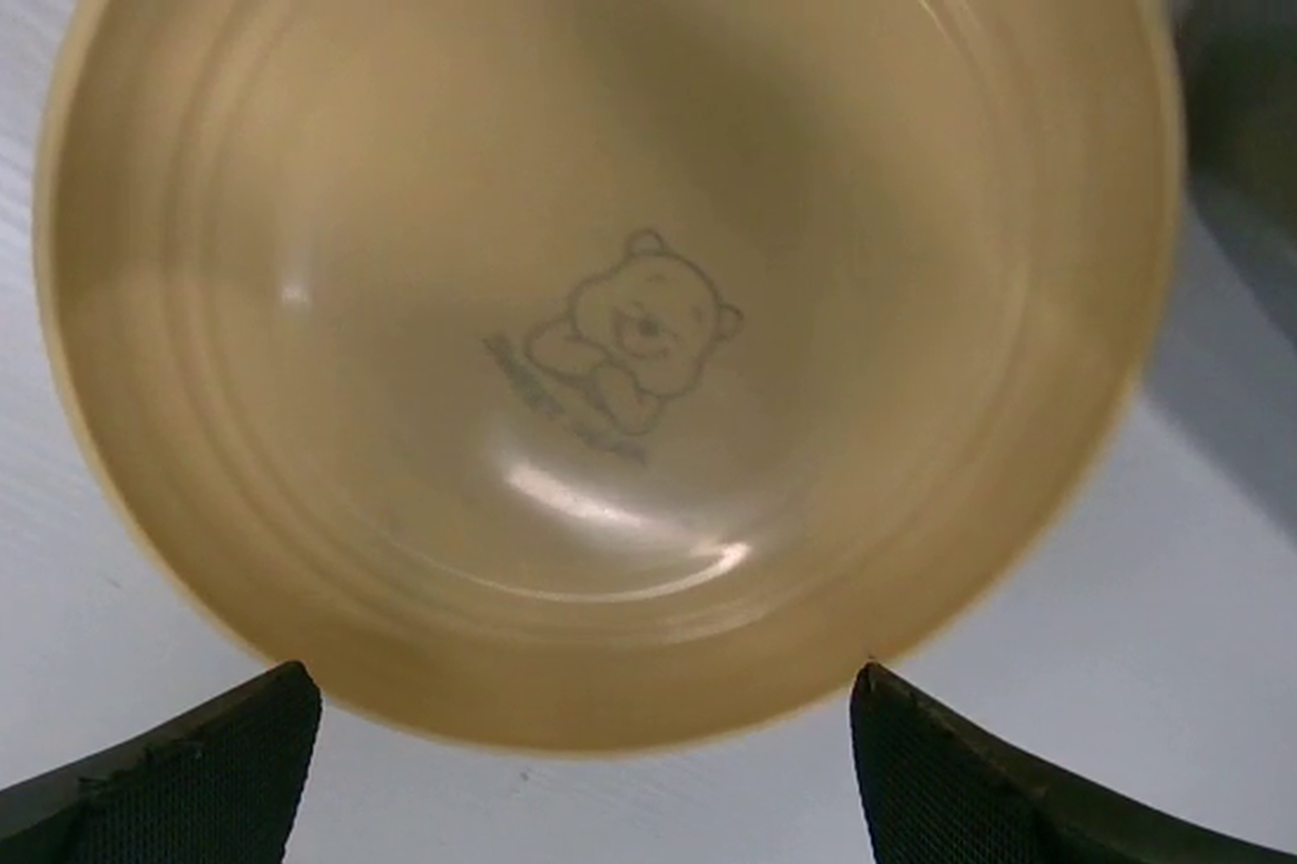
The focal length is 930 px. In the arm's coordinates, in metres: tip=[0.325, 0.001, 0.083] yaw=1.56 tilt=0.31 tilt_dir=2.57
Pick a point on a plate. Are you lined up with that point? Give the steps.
Plate: at (580, 375)
Spot straight below the gripper: (536, 468)
Gap right in the image: about 0.010 m
Gap up in the image: about 0.022 m
Image right, in the arm's axes = (cos(yaw), sin(yaw)) = (cos(1.56), sin(1.56)) = (0.011, 1.000)
Image up, in the arm's axes = (-sin(yaw), cos(yaw)) = (-1.000, 0.011)
Move = gap right * image right + gap up * image up = 0.010 * (0.011, 1.000) + 0.022 * (-1.000, 0.011) = (-0.022, 0.010) m
Target = tip + move = (0.325, 0.001) + (-0.022, 0.010) = (0.303, 0.011) m
Length of the move = sqrt((-0.022)^2 + 0.010^2) = 0.024 m
Lined up (within 0.02 m)? 0.024 >= 0.02, so no
